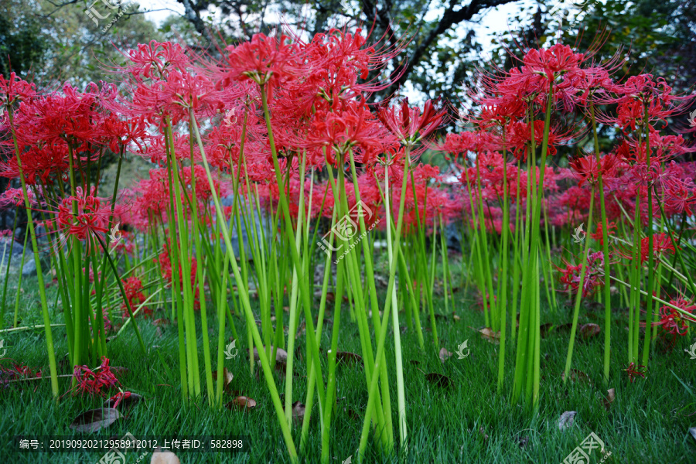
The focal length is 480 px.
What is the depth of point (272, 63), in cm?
62.6
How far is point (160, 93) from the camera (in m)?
0.715
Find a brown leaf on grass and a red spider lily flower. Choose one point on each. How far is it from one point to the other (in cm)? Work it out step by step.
Brown leaf on grass: at (95, 420), depth: about 75.1 cm
Red spider lily flower: at (261, 61), depth: about 61.9 cm
Difference in the image plane: about 59.3 cm
Depth difference = 75.1 - 61.9 = 13.2 cm
Total distance = sqrt(difference in the image plane^2 + depth difference^2) = sqrt(59.3^2 + 13.2^2) = 60.8 cm
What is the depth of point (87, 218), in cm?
79.8
